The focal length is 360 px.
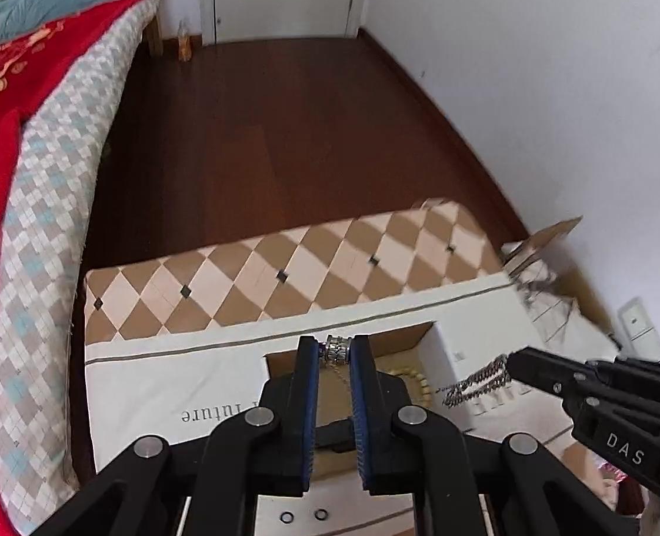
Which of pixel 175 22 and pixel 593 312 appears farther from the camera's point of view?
pixel 175 22

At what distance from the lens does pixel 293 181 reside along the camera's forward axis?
45.62 inches

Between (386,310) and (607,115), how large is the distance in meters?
0.803

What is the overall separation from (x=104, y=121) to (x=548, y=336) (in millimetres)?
1112

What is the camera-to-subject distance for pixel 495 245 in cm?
112.2

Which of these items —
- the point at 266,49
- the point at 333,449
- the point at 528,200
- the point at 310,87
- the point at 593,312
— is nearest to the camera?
the point at 333,449

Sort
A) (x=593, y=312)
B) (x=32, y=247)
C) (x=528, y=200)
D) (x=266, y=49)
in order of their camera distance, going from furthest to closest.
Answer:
(x=266, y=49) > (x=528, y=200) > (x=593, y=312) > (x=32, y=247)

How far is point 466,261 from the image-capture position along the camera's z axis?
48.9 cm

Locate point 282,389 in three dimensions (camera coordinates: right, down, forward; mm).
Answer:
(-13, 34, 97)

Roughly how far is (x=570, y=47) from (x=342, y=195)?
0.857 m

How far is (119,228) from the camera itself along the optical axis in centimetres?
97.7

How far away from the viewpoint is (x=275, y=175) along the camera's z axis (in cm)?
116.6

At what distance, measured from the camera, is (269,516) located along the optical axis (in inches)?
11.46

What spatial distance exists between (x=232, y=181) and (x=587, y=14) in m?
1.199

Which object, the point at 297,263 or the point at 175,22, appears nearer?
the point at 297,263

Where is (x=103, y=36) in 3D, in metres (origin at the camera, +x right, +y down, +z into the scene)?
(-0.691, -0.688, 0.762)

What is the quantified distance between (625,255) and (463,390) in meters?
0.813

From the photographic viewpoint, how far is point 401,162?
4.218ft

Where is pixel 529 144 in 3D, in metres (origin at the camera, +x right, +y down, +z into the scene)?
(0.629, -0.383, 0.966)

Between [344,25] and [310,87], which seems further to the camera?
[344,25]

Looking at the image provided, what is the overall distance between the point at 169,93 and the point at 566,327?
1743 millimetres

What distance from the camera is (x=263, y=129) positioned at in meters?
1.290

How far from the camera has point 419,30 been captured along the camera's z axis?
4.448ft
